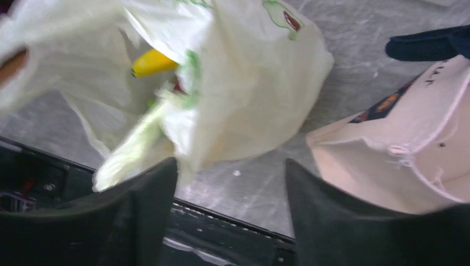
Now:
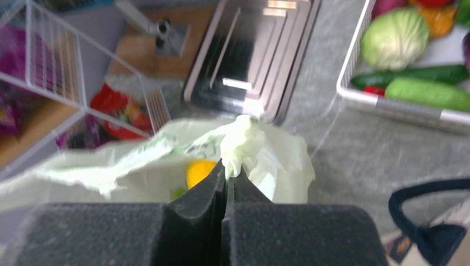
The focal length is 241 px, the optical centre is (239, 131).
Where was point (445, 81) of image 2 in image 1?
out of view
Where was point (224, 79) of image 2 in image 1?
out of view
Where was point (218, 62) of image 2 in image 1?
out of view
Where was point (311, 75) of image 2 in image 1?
out of view
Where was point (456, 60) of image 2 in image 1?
out of view
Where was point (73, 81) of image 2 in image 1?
out of view
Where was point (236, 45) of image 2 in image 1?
out of view
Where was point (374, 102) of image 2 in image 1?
out of view
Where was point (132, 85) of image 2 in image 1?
out of view
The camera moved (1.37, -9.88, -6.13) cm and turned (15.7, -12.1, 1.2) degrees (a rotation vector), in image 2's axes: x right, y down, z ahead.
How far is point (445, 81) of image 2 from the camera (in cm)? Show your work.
In image 1: out of view, so can't triangulate
Estimated depth: about 36.9 cm
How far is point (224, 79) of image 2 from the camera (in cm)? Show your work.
In image 1: out of view, so can't triangulate
Estimated depth: about 57.3 cm
